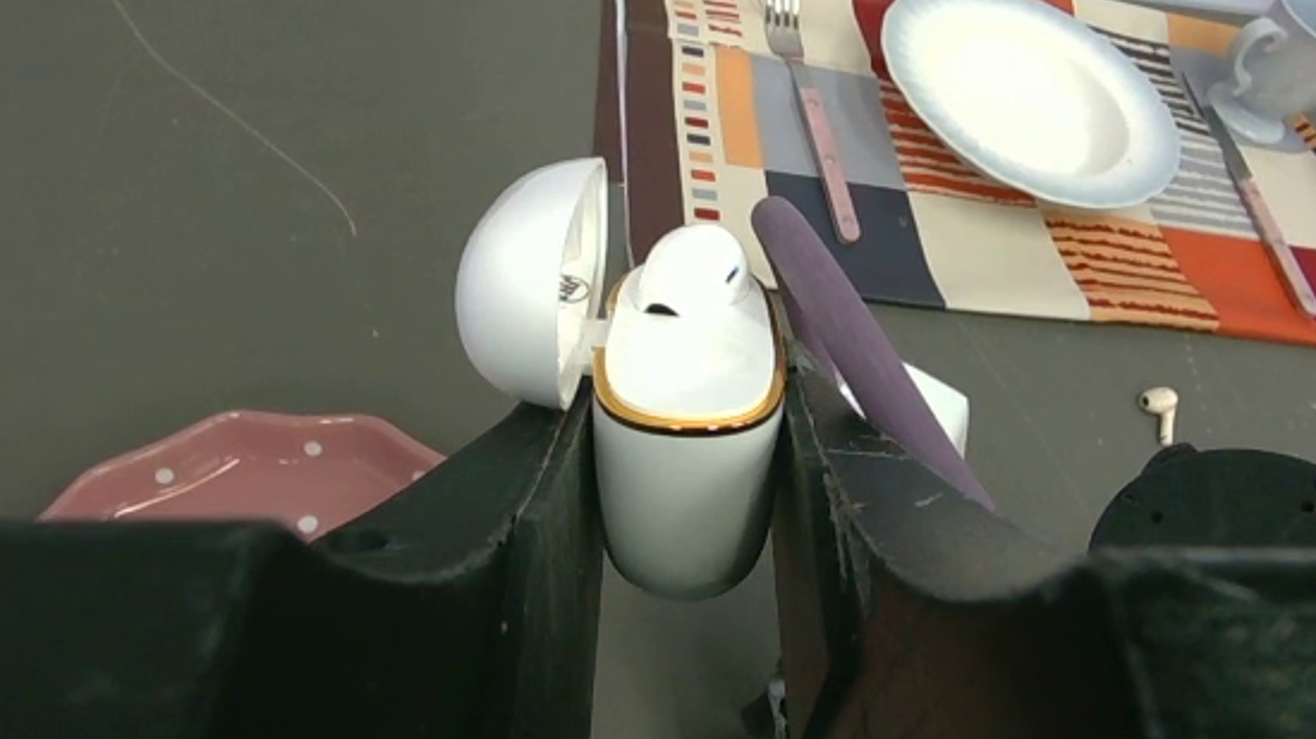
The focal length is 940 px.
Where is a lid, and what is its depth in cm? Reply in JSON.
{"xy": [534, 257], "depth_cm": 10.3}
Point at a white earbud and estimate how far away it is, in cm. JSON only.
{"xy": [695, 273], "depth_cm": 12.2}
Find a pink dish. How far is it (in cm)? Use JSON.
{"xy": [312, 472], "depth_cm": 35.7}
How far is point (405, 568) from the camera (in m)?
0.066
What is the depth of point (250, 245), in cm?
42.5
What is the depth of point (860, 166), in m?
0.569
